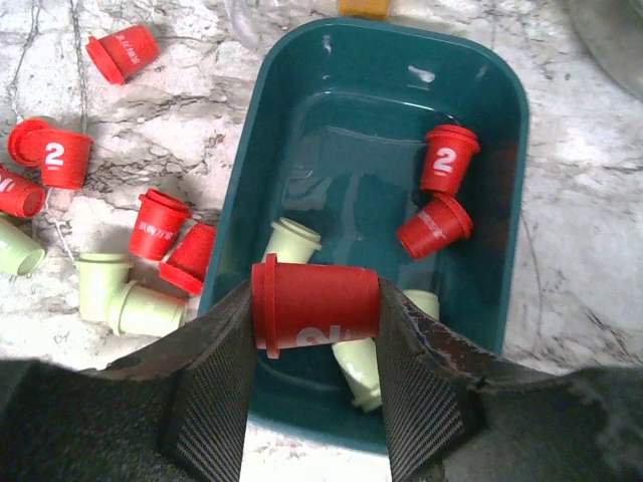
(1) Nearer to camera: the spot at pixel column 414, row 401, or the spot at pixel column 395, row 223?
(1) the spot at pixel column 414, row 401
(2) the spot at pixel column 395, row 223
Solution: 1
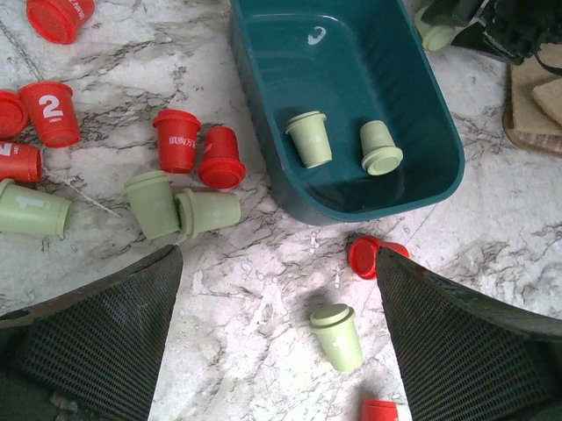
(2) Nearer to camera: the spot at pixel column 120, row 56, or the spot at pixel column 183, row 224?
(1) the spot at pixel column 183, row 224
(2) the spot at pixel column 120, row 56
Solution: 1
